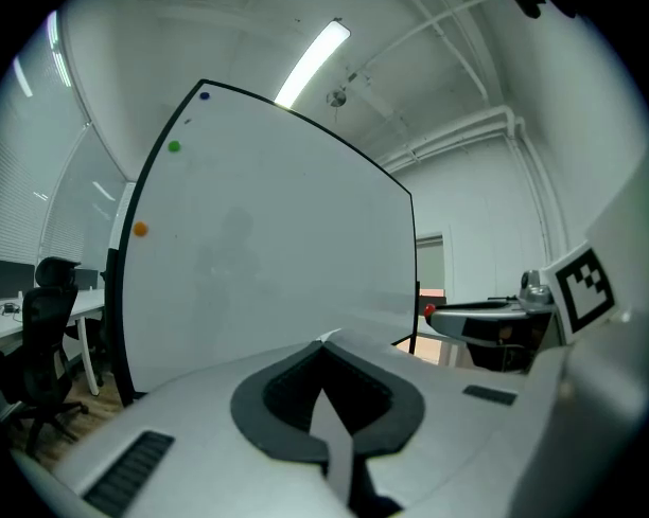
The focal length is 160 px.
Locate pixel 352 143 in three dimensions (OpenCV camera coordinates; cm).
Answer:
(49.8, -202.6, 245.0)

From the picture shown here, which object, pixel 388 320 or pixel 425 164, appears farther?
pixel 425 164

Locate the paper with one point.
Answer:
[337, 444]

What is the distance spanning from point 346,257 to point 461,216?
184.3cm

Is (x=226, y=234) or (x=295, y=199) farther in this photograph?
(x=295, y=199)

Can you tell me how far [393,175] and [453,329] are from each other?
2.72 m

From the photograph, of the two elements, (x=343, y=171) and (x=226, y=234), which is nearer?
(x=226, y=234)

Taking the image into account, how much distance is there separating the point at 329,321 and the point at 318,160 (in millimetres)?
539

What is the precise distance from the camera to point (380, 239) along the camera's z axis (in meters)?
0.67

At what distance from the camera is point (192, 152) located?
27.9 centimetres

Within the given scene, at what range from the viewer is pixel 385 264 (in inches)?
26.73

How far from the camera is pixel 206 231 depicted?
29.9 cm

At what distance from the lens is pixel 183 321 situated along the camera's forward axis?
0.25 metres

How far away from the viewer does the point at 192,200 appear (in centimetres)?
28.3

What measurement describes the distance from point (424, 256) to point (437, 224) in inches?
17.14

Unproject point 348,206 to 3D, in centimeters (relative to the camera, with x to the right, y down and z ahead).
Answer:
(8.7, -19.5, 56.9)

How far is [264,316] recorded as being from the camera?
1.179 feet

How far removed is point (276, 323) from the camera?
374mm
